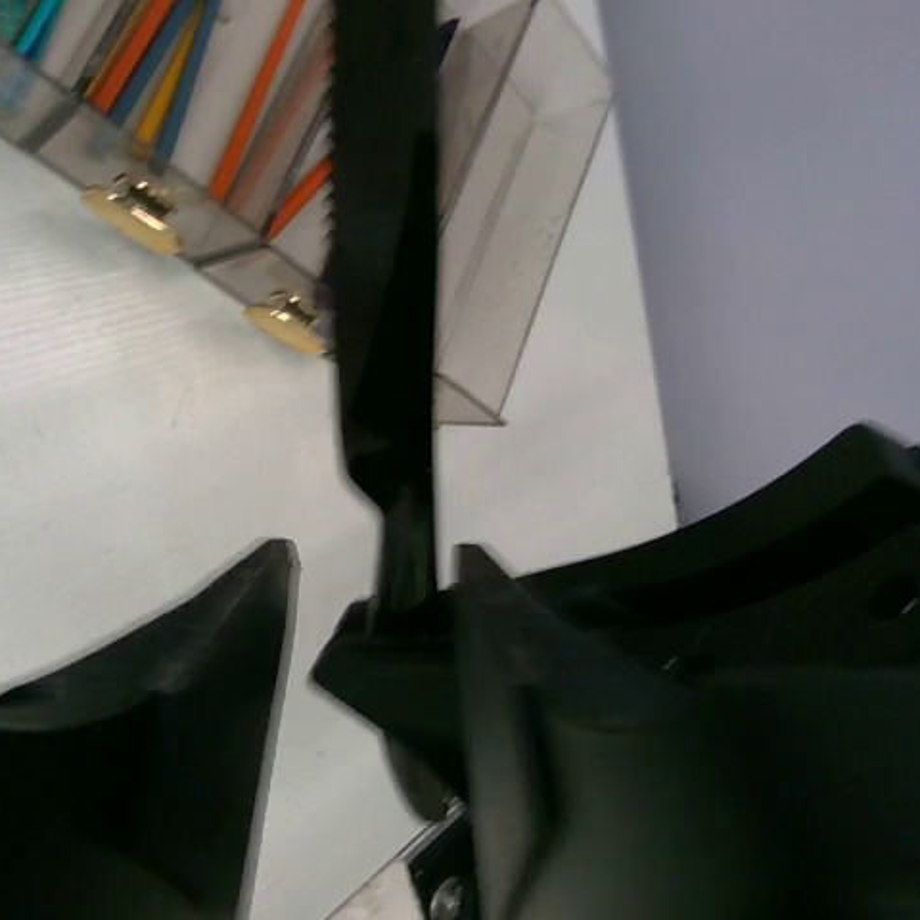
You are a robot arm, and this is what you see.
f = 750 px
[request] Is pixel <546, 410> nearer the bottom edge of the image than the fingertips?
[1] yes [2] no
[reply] 2
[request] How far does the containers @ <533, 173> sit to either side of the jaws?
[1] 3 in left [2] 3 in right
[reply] 2
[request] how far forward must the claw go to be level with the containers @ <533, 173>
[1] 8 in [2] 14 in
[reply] 2
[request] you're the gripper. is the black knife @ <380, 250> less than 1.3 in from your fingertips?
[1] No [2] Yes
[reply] 1
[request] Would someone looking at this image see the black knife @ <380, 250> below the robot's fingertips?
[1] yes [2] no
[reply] 2
